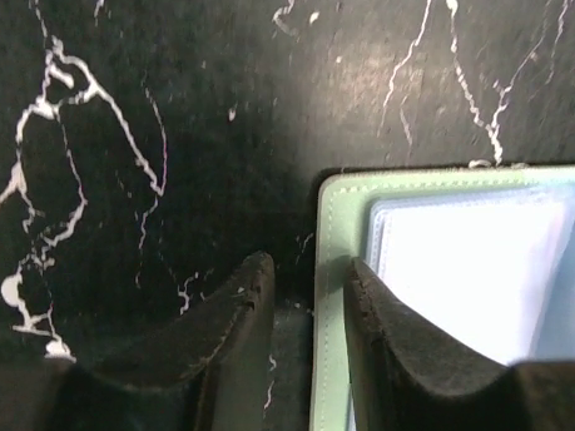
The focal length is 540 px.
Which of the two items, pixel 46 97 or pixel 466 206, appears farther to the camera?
pixel 466 206

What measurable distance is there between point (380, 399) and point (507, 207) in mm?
97

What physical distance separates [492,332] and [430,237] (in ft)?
0.152

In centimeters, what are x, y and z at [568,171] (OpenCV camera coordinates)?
(8.0, -1.3, 15.0)

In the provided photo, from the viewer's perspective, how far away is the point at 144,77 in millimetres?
122

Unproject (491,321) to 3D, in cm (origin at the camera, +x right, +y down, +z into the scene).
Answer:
(6.5, 3.4, 17.1)

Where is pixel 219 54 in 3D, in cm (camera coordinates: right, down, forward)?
(-1.5, -3.6, 12.2)

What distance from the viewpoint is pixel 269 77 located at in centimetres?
12.6

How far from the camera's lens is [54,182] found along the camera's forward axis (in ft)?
0.429

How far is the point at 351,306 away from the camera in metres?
0.124

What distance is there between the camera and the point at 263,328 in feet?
0.431

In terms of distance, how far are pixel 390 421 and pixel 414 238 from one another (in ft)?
0.301

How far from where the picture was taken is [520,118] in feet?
0.464

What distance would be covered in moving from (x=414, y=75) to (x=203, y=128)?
0.174ft

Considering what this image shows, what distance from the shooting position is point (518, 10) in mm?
127

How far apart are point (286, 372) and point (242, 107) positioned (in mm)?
88

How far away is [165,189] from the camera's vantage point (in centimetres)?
13.6

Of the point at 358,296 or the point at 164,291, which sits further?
the point at 164,291

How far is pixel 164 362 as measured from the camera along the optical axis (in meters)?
0.076

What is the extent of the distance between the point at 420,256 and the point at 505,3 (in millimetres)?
70

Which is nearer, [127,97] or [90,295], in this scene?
[127,97]
